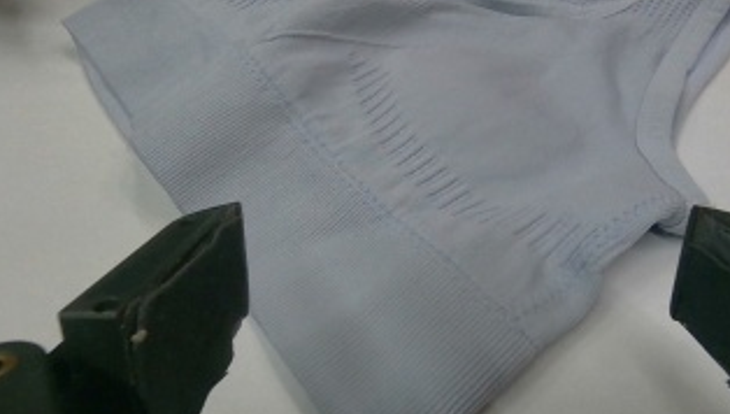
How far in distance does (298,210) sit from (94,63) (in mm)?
178

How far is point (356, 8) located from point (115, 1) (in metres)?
0.157

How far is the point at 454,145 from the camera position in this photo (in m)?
0.191

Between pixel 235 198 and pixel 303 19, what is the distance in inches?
3.34

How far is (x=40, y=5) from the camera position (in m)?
0.356

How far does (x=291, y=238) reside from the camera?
0.177 m

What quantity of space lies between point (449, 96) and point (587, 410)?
12.8cm

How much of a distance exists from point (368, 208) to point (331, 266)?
25 millimetres

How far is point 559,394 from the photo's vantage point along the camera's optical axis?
0.138 m

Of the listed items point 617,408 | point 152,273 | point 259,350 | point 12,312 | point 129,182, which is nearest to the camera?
point 152,273

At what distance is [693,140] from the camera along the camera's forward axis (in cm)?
20.2

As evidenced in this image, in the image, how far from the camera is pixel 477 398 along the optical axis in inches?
5.23

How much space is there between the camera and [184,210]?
19.8cm

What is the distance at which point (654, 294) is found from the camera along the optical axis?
6.13 inches

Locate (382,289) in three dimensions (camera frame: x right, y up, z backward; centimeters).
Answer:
(0.6, -2.5, -15.7)

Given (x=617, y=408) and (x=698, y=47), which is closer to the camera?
(x=617, y=408)

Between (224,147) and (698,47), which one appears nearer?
(224,147)

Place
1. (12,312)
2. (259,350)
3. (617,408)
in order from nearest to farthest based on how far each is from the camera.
(617,408) < (259,350) < (12,312)

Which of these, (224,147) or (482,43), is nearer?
(224,147)

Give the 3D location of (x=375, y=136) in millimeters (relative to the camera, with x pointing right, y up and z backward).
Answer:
(4, 28, -196)

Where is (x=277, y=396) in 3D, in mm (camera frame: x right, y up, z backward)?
(-25, -54, -147)

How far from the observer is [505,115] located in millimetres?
201

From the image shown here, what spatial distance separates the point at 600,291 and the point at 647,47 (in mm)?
148
